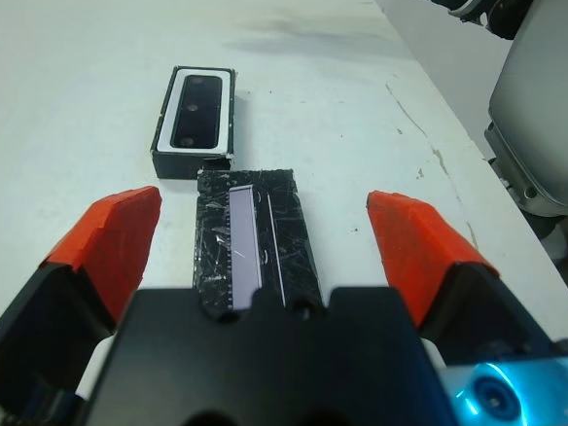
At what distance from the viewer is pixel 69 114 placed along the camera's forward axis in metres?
0.217

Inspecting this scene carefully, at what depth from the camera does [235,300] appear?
0.386ft

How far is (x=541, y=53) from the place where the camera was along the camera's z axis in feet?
0.754

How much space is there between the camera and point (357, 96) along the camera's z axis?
27.8 centimetres

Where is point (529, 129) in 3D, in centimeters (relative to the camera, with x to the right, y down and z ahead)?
(19.0, -6.4, 23.8)

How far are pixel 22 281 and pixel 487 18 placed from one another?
0.473 meters

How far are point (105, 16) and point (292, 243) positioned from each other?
0.383 m

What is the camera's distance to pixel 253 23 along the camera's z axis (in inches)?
14.19

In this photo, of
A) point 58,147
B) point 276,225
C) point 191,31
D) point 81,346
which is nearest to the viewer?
point 81,346

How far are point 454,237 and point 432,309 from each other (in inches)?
0.82

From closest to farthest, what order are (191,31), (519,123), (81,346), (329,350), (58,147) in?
(329,350) → (81,346) → (58,147) → (519,123) → (191,31)

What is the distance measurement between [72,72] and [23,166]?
123 mm

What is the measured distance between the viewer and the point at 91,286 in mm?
74

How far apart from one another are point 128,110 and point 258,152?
111 mm

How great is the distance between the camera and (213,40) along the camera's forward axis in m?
0.322

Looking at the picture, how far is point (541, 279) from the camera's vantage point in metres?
0.174

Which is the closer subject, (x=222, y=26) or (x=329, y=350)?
(x=329, y=350)

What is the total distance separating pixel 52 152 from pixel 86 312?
0.170 metres

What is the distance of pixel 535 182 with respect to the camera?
9.31 inches

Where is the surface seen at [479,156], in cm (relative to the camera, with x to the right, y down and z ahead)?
(15.3, -4.5, 24.1)

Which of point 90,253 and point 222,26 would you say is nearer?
point 90,253

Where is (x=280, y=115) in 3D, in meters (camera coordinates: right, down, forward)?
(-0.003, -0.081, 0.246)

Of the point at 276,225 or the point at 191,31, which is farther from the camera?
the point at 191,31
